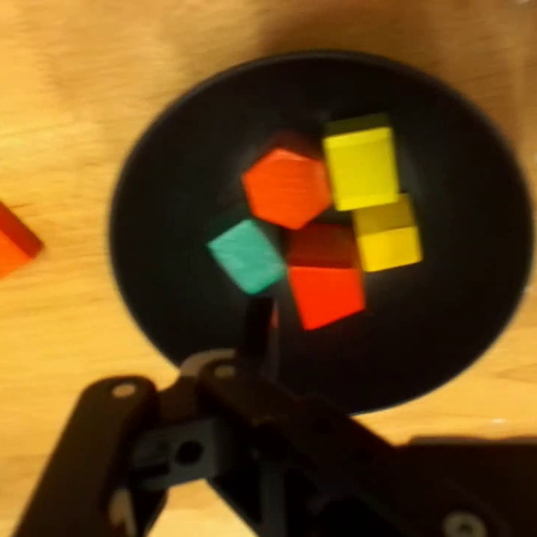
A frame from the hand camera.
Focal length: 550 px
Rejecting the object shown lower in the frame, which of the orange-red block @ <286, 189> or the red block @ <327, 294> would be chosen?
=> the orange-red block
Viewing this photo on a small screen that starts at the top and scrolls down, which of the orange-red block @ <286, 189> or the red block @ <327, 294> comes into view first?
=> the orange-red block
